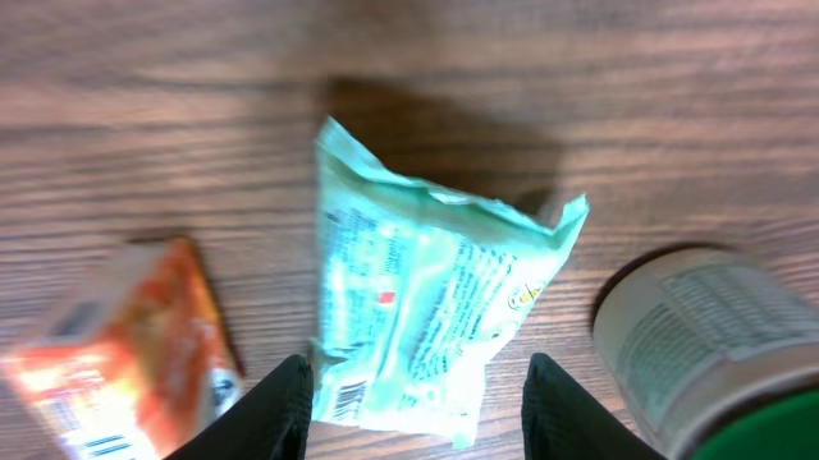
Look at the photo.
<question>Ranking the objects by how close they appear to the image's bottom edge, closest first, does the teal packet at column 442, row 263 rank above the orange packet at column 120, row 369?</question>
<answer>no</answer>
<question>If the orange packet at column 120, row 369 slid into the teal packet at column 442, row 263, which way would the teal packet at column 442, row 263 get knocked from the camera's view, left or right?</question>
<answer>right</answer>
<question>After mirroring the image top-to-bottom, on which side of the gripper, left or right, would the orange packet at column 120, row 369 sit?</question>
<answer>left</answer>
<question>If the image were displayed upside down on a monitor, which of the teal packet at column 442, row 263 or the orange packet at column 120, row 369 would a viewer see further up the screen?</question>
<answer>the orange packet</answer>
